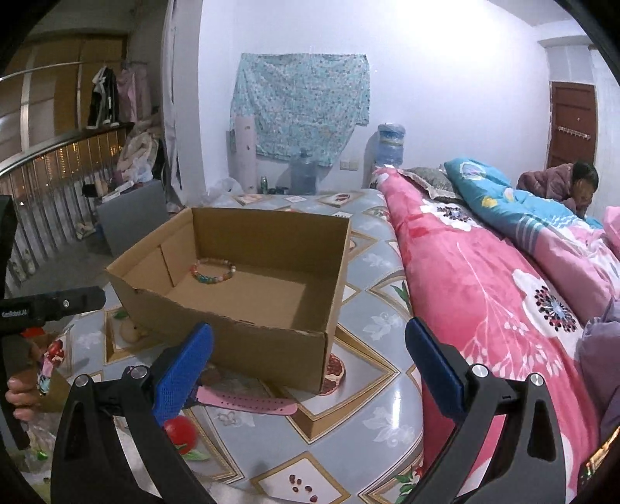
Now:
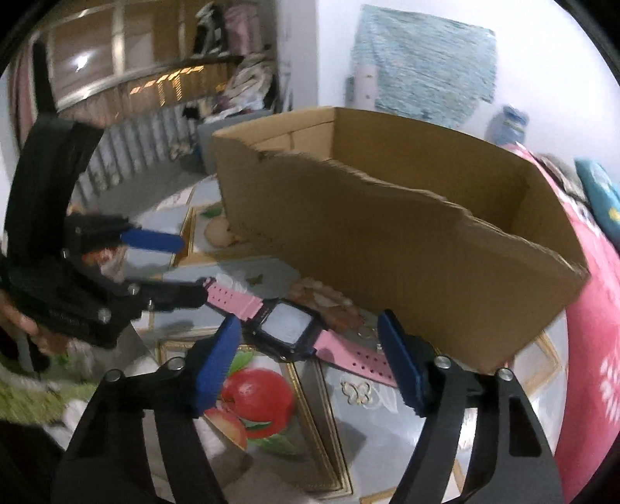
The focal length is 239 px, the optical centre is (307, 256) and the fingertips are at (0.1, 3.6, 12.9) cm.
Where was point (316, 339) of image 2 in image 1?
[196, 392]
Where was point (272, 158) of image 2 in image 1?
[142, 293]
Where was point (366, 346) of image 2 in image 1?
[227, 391]
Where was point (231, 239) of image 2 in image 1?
[138, 335]
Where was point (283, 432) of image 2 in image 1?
[195, 447]
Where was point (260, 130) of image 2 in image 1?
[135, 255]
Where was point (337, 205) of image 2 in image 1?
[181, 318]
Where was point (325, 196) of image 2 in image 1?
[174, 313]
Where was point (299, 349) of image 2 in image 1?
[188, 400]
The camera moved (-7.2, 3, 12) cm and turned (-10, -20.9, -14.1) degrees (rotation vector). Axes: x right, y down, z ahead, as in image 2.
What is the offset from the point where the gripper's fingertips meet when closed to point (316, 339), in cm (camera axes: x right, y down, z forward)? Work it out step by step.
Same point in image 1: (196, 392)
Lens distortion: too large to triangulate
Estimated depth: about 16.2 cm
Right of the camera: about 0.7 cm
Down from the camera: about 5.9 cm
Offset = (right, down, depth) - fingertips = (0.7, 5.9, 16.2) - (0.1, 3.6, 12.9) = (0.6, 2.3, 3.3) cm
Between the fingers? no
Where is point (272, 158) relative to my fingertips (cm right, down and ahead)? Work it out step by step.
Same point in image 1: (142, 293)
Lens distortion: too large to triangulate
Estimated depth: about 15.8 cm
Right of the camera: about -2.5 cm
Down from the camera: about -6.9 cm
Offset = (right, down, depth) - fingertips = (-2.5, -6.9, 15.8) - (0.1, 3.6, 12.9) = (-2.6, -10.5, 2.9) cm
Between the fingers? no
